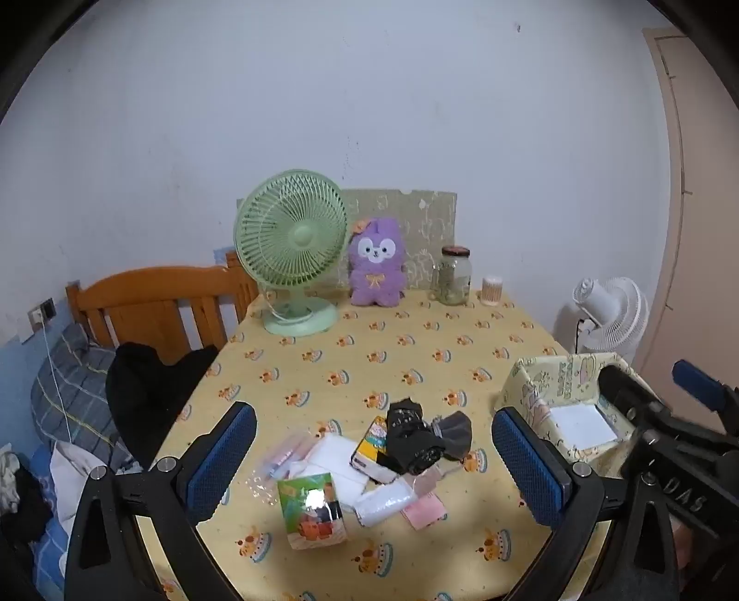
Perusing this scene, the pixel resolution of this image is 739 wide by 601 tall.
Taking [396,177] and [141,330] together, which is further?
[141,330]

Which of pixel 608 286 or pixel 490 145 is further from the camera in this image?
pixel 608 286

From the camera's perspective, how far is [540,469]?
0.066 meters

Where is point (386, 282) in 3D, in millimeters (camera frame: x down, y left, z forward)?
(-96, -33, 669)

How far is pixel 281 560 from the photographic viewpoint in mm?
186

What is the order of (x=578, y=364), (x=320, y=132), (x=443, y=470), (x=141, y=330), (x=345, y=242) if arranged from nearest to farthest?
1. (x=443, y=470)
2. (x=578, y=364)
3. (x=345, y=242)
4. (x=320, y=132)
5. (x=141, y=330)

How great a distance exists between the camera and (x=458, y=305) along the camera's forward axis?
0.706 meters

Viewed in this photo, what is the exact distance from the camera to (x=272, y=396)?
403 mm

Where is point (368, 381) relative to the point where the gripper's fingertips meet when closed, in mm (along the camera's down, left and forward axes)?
(57, 6, 312)

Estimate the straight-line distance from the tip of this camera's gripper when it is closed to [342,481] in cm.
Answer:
18.2

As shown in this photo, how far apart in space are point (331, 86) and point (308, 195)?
0.402 meters

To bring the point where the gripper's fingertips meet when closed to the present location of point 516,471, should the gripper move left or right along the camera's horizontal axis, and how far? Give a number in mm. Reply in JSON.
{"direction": "right", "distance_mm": 50}

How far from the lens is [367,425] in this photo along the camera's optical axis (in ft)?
1.177

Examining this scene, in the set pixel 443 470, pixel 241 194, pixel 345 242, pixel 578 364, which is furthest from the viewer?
pixel 241 194

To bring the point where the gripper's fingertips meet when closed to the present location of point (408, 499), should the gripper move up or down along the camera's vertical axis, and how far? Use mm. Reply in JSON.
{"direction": "down", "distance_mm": 135}

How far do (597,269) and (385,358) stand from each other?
0.892m

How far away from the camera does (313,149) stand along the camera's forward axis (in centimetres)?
61.5

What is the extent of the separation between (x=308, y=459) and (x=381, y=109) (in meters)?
0.758

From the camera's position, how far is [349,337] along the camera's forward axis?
0.567 meters

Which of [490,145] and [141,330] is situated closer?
[490,145]

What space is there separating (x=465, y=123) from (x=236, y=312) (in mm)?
848

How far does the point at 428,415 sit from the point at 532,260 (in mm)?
669

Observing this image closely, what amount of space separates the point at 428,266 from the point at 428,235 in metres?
0.091

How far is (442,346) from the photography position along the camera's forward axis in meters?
0.531

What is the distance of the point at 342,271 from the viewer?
770 mm

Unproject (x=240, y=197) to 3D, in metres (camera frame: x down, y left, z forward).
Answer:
(-0.338, 0.355, 0.652)

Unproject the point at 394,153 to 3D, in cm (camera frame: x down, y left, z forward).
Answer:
(-43.4, -5.6, 63.3)
